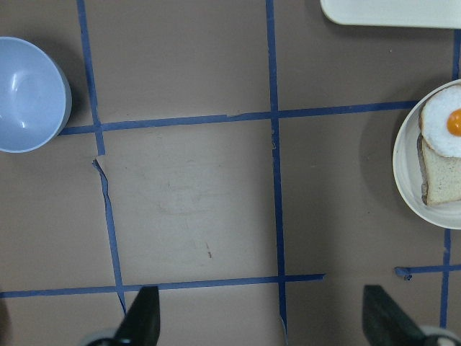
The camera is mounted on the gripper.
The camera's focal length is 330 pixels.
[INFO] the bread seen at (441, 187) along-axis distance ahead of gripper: 0.290 m
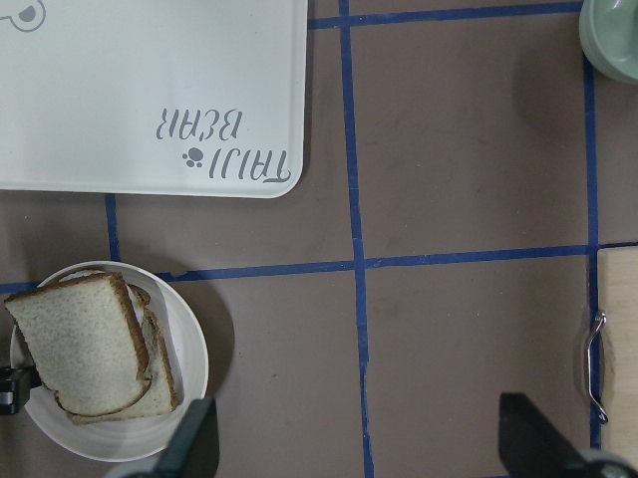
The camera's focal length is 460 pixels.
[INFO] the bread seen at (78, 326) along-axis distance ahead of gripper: 0.263 m
